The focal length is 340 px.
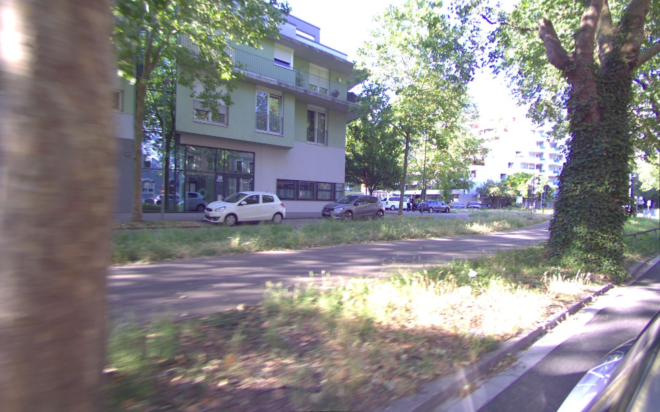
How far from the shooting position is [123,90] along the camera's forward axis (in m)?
1.81

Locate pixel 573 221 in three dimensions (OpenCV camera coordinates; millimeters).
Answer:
(5357, 406, 7374)

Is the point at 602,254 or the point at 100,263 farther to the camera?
the point at 602,254

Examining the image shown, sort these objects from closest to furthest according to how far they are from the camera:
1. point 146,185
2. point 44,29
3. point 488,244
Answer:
point 44,29
point 488,244
point 146,185

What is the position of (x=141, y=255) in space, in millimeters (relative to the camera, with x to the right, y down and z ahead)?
(-3195, 897, 5923)

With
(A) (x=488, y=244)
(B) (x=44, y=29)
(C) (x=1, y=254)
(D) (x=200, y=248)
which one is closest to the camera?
(B) (x=44, y=29)

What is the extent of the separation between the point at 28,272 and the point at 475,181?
75.9m

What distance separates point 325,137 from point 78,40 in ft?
82.1

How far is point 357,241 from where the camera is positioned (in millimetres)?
9121

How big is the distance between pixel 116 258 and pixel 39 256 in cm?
100

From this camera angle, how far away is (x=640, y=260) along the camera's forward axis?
28.1ft

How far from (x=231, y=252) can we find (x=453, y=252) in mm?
5003

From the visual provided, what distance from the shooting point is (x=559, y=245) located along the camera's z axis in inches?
295

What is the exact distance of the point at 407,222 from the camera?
14.0 meters

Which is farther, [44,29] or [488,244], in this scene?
[488,244]

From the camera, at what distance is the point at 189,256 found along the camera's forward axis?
247 inches

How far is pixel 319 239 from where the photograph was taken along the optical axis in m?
8.66

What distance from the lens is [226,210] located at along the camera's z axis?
14760 mm

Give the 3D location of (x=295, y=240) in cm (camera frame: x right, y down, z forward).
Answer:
(-71, 89, 819)

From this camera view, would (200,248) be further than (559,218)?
No

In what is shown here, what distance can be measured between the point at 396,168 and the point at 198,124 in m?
17.3

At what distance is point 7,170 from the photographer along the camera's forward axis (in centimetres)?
1452

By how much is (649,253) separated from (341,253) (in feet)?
31.2
